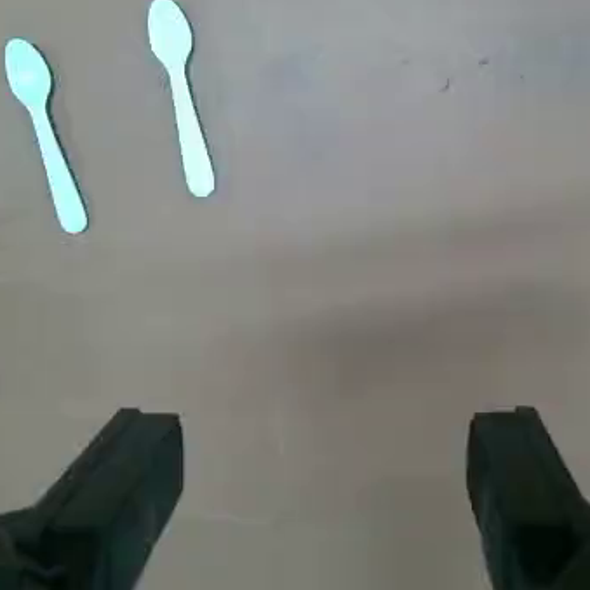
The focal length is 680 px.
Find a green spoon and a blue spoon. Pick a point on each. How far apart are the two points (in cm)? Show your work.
Green spoon: pixel (46, 134), depth: about 54.1 cm
Blue spoon: pixel (180, 96), depth: about 53.8 cm
Offset in the image plane: about 11.4 cm
Depth offset = 54.1 - 53.8 = 0.3 cm
Distance = sqrt(offset in the image plane^2 + depth offset^2) = sqrt(11.4^2 + 0.3^2) = 11.4 cm
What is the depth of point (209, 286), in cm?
55.9
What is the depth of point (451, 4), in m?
0.528
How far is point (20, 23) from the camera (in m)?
0.534
